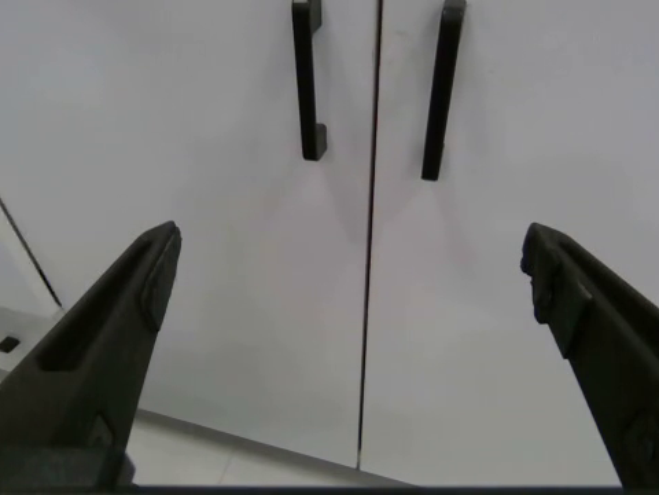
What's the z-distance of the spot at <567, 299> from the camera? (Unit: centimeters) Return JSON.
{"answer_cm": 10.4}

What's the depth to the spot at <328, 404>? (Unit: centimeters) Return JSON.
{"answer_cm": 54.0}

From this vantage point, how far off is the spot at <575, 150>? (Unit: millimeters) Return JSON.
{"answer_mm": 277}

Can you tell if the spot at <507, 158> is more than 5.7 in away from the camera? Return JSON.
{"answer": true}

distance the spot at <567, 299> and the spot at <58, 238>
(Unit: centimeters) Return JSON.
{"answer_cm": 51.9}

